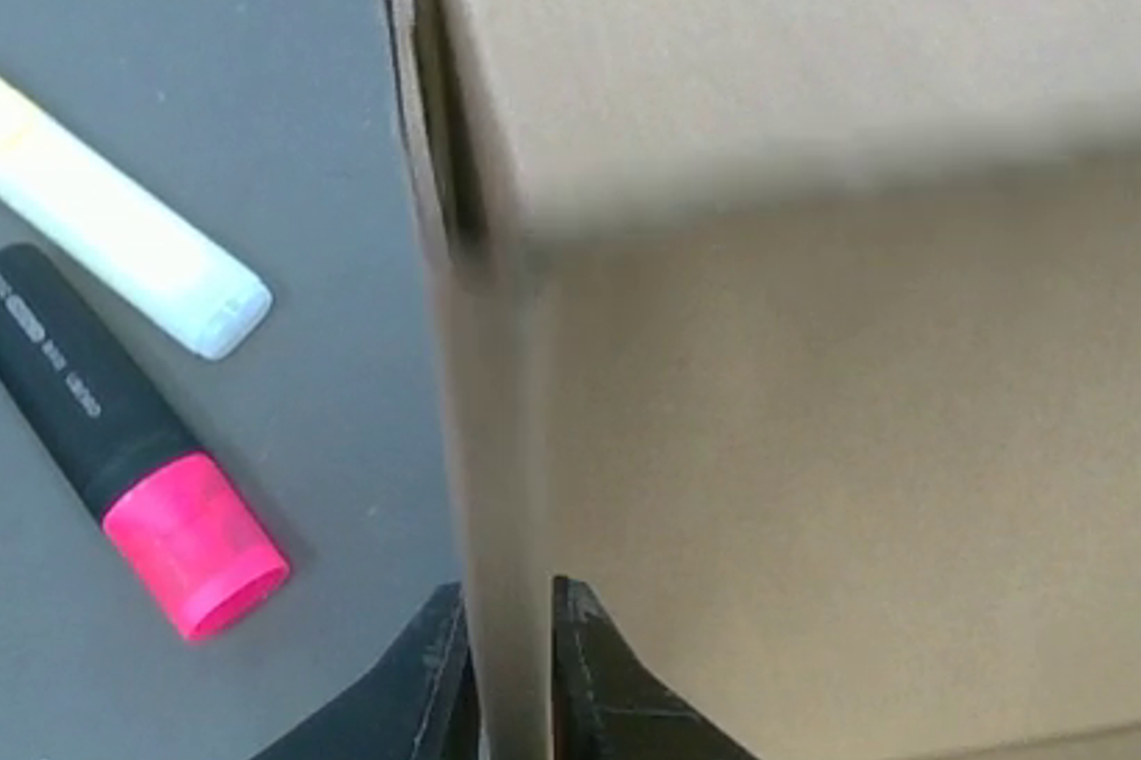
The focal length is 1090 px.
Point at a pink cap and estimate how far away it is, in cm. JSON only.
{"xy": [207, 563], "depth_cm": 22.3}
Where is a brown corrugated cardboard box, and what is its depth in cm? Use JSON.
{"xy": [852, 343], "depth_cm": 16.4}
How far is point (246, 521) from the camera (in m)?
0.230
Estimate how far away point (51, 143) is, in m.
0.260
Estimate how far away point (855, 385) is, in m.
0.168
